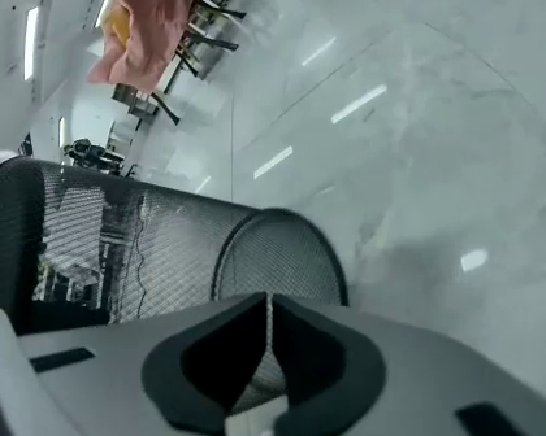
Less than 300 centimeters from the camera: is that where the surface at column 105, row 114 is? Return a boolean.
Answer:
False
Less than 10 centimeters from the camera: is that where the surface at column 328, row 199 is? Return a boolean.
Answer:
False
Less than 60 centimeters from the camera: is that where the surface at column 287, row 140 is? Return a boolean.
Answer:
True
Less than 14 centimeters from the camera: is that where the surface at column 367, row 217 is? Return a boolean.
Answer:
False
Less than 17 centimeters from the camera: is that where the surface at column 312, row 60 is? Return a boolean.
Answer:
False
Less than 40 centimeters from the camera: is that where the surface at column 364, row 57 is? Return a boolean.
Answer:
True
